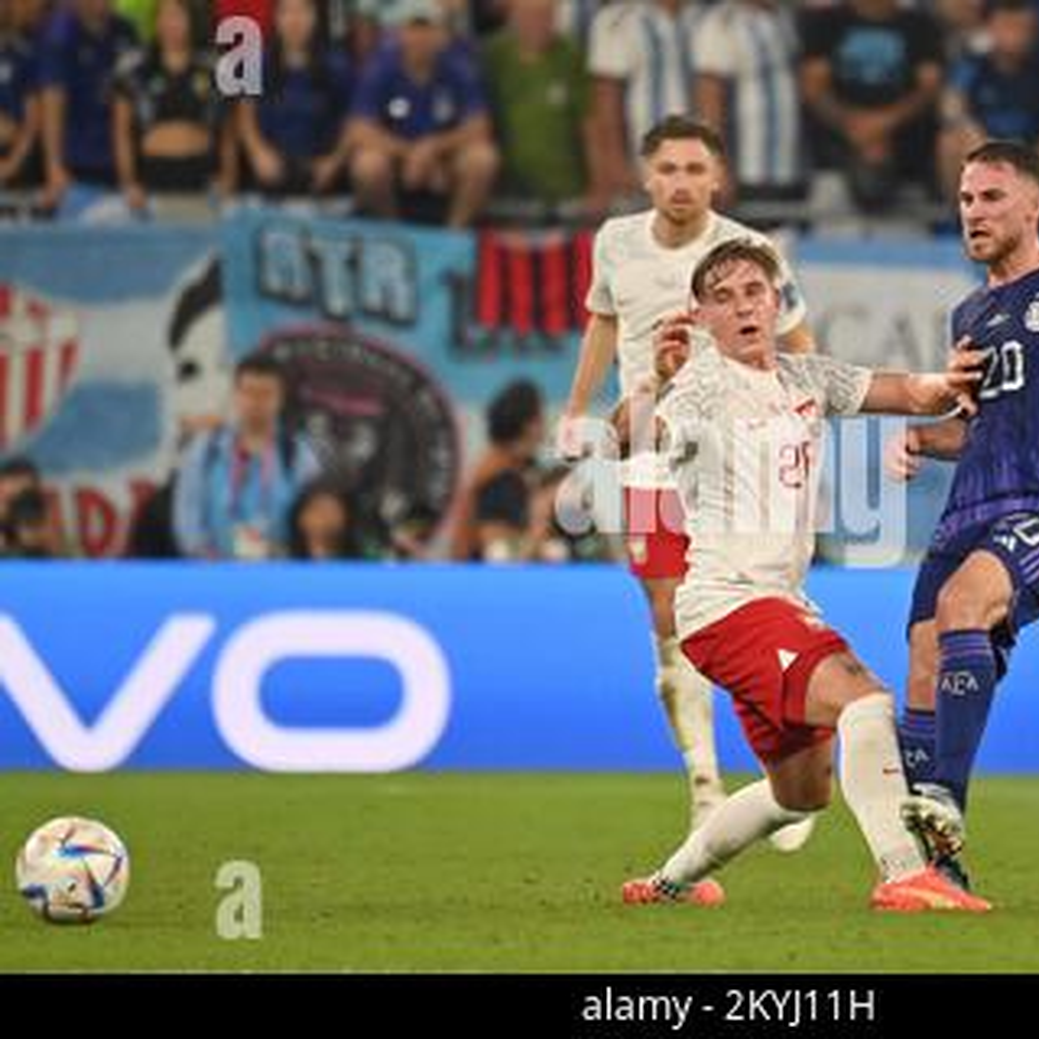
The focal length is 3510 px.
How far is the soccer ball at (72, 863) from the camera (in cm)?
914.8
